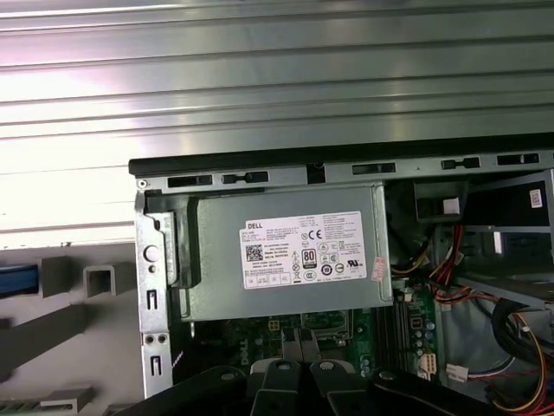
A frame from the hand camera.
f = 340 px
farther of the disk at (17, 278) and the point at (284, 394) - the disk at (17, 278)
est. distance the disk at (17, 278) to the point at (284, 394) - 31.3 cm
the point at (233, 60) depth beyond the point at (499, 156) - 16.9 cm
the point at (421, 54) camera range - 38.8 cm
